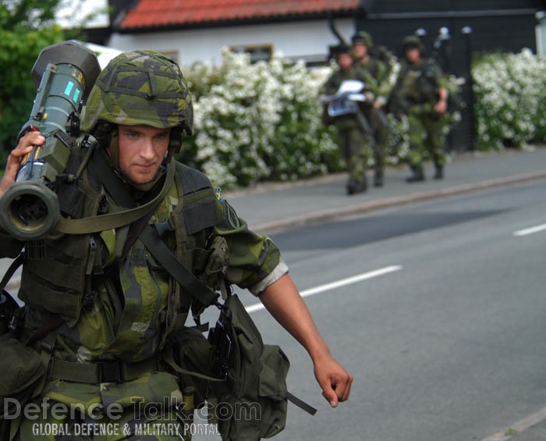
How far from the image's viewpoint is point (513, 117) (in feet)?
76.2

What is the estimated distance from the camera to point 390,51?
22.4 metres

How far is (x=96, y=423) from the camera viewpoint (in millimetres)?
2764

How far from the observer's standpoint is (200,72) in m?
17.0

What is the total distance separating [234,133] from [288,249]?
5.70 metres

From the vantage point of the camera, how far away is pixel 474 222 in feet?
41.3

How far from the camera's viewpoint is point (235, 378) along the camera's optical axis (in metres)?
2.97

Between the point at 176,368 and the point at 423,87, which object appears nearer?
the point at 176,368

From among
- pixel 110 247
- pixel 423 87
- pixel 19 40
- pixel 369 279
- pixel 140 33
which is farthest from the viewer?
pixel 140 33

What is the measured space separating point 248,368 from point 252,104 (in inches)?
557

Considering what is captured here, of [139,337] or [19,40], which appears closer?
[139,337]

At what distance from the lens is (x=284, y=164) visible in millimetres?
17484

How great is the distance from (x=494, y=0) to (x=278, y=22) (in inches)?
247

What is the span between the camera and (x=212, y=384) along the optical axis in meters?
3.05

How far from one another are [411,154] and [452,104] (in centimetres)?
113

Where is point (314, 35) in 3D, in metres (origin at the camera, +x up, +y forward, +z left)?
(3.87, 22.05, -0.87)

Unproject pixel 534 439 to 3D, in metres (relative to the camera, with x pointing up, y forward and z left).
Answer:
(-0.99, 4.80, -1.19)

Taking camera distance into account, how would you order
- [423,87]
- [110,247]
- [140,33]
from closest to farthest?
[110,247] → [423,87] → [140,33]

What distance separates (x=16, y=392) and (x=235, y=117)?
14076 mm

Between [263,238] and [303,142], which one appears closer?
[263,238]

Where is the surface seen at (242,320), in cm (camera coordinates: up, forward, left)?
(-28, 296, 9)

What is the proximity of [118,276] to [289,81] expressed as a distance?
14884 mm

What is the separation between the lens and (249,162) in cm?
1702
